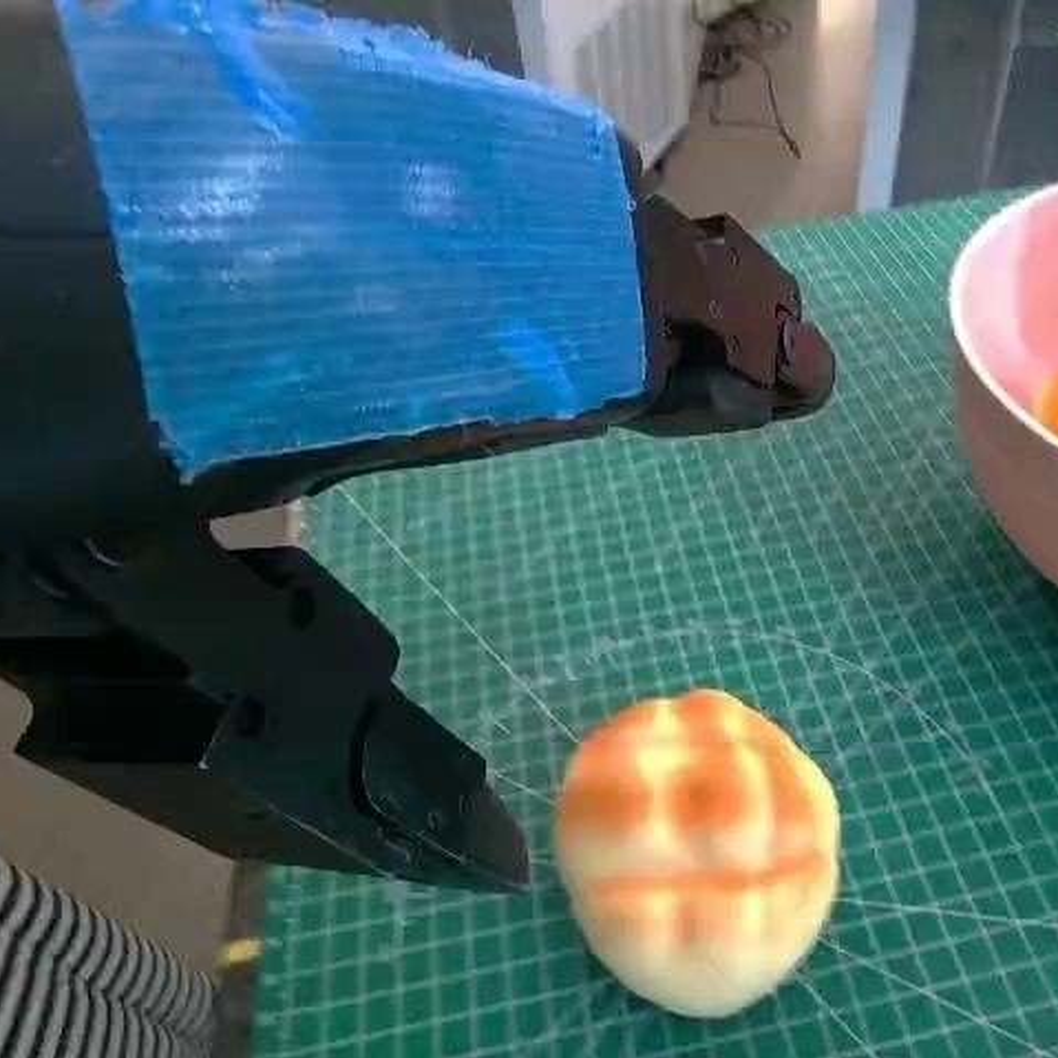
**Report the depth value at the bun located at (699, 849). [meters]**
Somewhere near 0.192 meters.

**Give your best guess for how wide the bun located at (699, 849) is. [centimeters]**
I'd put it at 7.2 centimeters.

